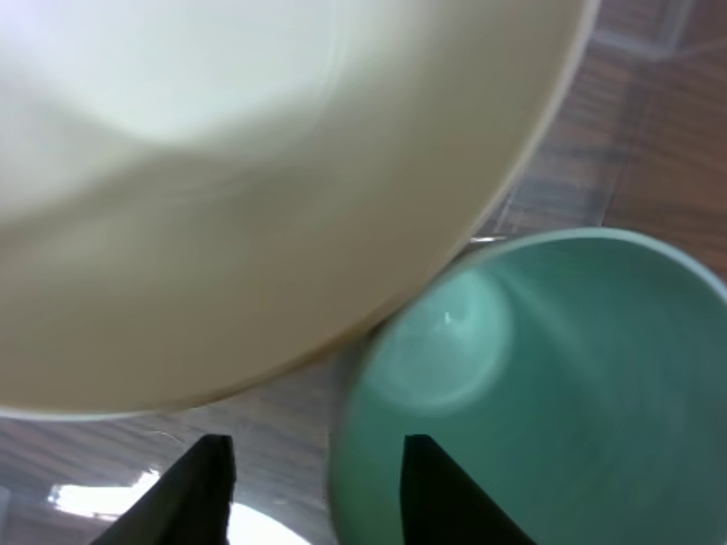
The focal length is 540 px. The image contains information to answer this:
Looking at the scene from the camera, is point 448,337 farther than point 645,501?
Yes

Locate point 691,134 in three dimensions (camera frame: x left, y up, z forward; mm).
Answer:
(-105, 45, 184)

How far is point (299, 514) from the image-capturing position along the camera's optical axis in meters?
0.188

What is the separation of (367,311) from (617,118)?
0.138m

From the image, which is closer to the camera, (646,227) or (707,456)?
(707,456)

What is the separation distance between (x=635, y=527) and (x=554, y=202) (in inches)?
3.84

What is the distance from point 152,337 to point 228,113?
7.4 cm

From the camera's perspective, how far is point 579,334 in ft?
0.482

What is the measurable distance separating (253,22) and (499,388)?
0.131m

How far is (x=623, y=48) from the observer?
17.8cm

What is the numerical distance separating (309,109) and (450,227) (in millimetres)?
76

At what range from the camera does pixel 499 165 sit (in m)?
0.084

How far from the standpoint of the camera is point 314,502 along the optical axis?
7.37 inches

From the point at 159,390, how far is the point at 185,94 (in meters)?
0.093

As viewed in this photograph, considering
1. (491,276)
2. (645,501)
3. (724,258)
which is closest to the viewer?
(645,501)

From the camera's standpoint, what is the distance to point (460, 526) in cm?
6.4

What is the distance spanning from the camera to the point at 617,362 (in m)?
0.137

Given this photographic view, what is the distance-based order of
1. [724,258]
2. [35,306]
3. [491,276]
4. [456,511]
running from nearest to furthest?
[456,511] → [35,306] → [491,276] → [724,258]

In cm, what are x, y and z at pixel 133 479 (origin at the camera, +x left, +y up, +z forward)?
(8.2, -7.4, 18.2)

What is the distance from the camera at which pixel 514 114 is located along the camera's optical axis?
0.281 feet

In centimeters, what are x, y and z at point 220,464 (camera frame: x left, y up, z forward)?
(2.4, -3.2, 8.7)

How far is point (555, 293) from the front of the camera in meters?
0.148

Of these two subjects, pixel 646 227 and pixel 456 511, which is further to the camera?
pixel 646 227
